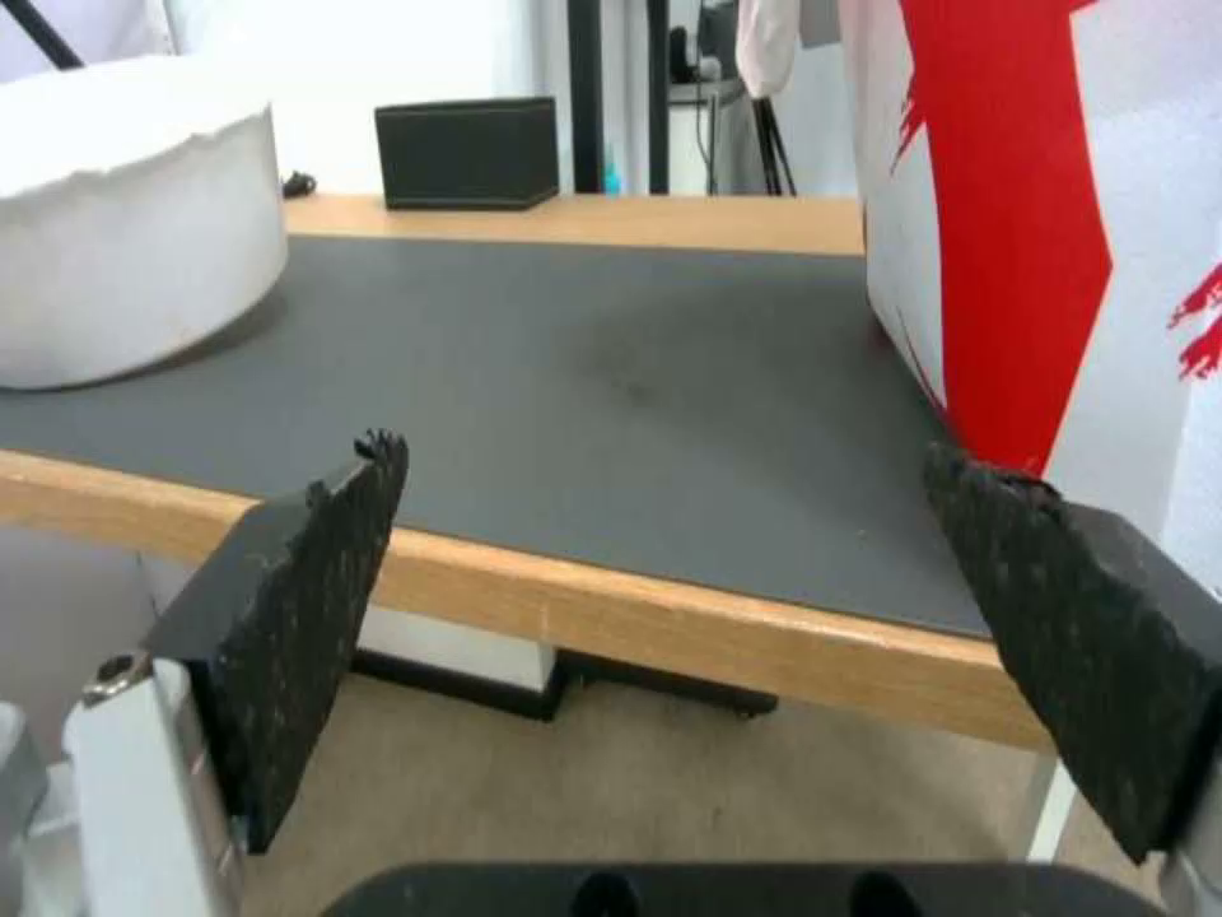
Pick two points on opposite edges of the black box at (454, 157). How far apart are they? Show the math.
Actual span ≈ 22.4 cm
Edges: (381, 161), (556, 152)
Apparent span = sqrt((556 - 381)^2 + (161 - 152)^2) = 175 px
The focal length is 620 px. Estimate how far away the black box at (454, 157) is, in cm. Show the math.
Depth = focal length * actual span / apparent span = 620 * 22.4 / 175 = 79.4 cm
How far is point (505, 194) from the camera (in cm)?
76.1
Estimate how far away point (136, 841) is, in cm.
6.2
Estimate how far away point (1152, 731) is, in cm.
7.7
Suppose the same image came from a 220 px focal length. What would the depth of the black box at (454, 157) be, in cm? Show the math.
Depth = focal length * actual span / apparent span = 220 * 22.4 / 175 = 28.2 cm
